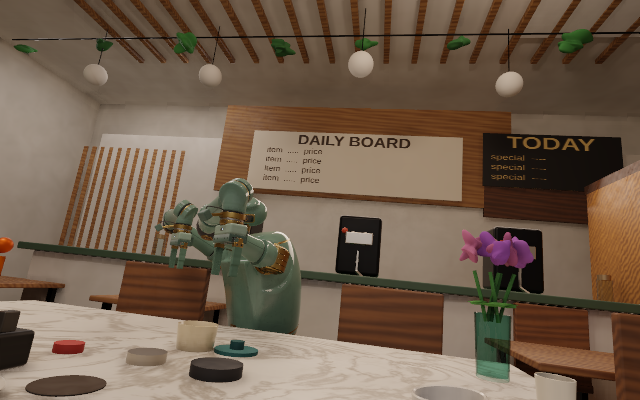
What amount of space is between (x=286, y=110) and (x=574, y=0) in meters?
3.152

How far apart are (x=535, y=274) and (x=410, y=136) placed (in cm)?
224.4

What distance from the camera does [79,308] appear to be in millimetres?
1406

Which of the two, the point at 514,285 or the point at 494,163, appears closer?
the point at 514,285

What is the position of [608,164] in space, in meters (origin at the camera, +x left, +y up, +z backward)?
(-3.174, 0.391, -4.008)

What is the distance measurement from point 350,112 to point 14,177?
4389 millimetres

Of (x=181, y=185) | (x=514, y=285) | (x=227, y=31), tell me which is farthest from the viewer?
(x=181, y=185)

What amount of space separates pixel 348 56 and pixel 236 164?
1934 mm

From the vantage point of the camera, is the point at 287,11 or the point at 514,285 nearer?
the point at 514,285

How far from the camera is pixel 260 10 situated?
3417 millimetres

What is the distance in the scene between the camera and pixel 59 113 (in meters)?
5.249

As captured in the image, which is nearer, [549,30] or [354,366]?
[354,366]

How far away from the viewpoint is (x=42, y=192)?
5070mm

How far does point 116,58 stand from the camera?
180.45 inches

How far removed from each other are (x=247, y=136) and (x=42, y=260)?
2.591 m

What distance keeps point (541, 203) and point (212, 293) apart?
11.774 feet

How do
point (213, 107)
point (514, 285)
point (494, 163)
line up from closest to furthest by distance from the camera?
point (514, 285), point (494, 163), point (213, 107)

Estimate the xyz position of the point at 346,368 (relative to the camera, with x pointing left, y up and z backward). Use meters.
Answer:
(-0.064, -0.405, -0.877)

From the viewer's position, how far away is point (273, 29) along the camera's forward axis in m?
3.736

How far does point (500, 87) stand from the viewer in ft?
10.480

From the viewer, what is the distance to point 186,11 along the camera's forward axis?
11.842 ft

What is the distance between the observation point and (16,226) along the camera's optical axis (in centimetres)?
474.1

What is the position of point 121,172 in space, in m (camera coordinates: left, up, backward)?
(2.771, 0.384, -5.087)
